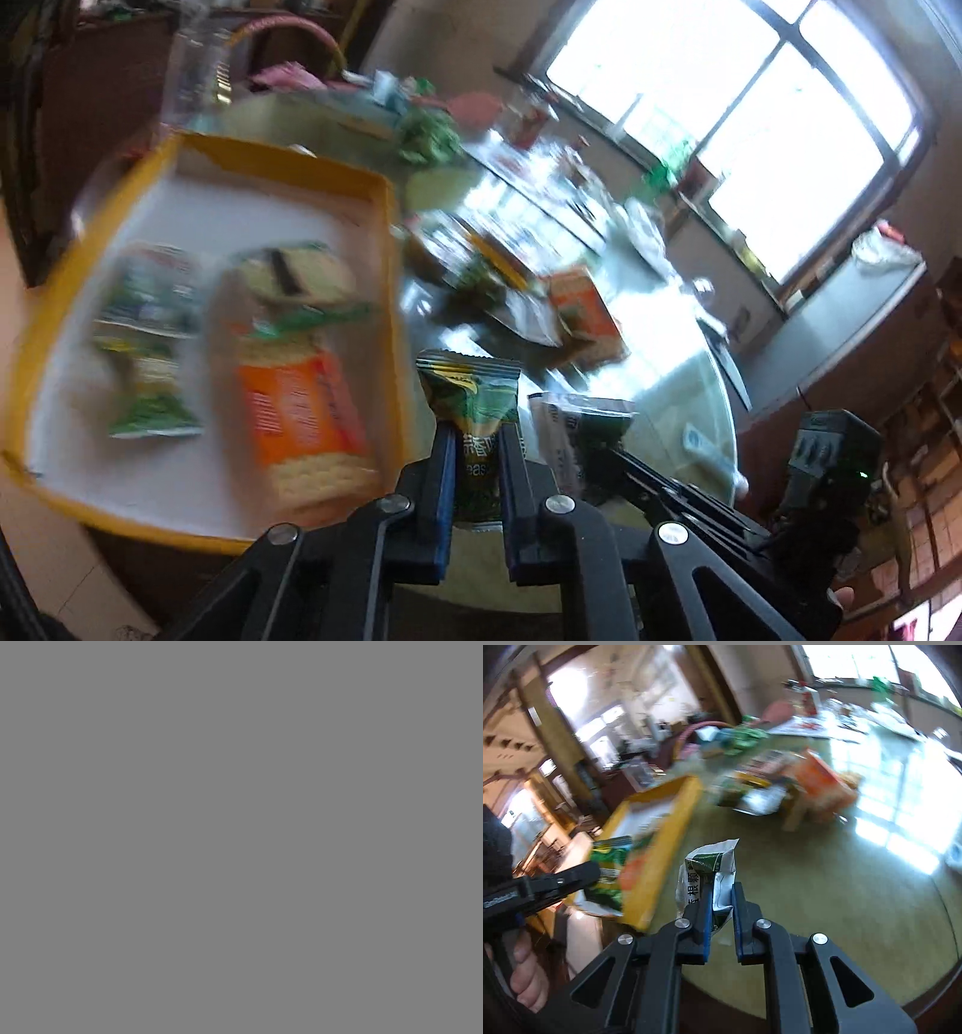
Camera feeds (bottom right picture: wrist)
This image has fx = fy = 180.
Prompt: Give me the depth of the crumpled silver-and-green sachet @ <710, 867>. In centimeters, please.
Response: It's roughly 12.2 cm from the lens.

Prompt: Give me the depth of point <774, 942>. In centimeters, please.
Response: It's roughly 6.2 cm from the lens.

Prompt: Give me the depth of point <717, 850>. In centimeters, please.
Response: It's roughly 12.8 cm from the lens.

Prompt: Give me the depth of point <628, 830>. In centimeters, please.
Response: It's roughly 39.4 cm from the lens.

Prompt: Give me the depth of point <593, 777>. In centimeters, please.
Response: It's roughly 112.2 cm from the lens.

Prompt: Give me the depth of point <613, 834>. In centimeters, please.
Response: It's roughly 39.8 cm from the lens.

